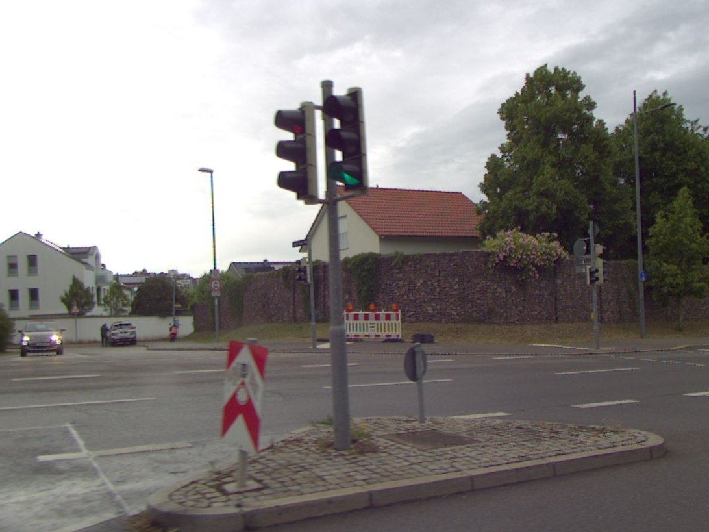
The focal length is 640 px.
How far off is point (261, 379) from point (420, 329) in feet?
61.1

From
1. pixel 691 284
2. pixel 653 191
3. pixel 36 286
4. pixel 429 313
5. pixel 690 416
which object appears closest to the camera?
pixel 690 416

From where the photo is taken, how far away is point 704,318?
33655 mm

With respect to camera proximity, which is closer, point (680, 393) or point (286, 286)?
point (680, 393)

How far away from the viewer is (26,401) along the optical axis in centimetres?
918

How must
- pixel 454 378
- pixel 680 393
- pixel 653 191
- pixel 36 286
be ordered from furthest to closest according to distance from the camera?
pixel 36 286 → pixel 653 191 → pixel 454 378 → pixel 680 393

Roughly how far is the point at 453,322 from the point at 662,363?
9.86 m

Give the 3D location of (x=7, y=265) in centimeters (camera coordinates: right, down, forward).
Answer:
(-3181, -4, 5810)

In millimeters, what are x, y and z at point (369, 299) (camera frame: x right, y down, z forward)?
(622, 1354, 27180)

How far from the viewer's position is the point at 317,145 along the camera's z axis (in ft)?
19.6

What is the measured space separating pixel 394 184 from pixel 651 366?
32544 mm

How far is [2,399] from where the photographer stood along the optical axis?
30.5 ft

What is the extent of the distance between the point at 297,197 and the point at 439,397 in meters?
5.59

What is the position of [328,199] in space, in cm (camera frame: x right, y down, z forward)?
(-25, -59, 597)

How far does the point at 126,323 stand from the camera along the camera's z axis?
4560 centimetres

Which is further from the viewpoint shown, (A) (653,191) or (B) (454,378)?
(A) (653,191)

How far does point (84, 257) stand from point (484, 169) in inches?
1709

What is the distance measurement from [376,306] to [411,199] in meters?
22.9

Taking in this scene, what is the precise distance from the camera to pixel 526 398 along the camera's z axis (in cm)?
1030

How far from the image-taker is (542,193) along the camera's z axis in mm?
33099

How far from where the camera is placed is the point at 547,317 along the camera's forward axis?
28.2 meters

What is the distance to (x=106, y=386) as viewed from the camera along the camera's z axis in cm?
1065

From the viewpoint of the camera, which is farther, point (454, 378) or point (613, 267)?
point (613, 267)
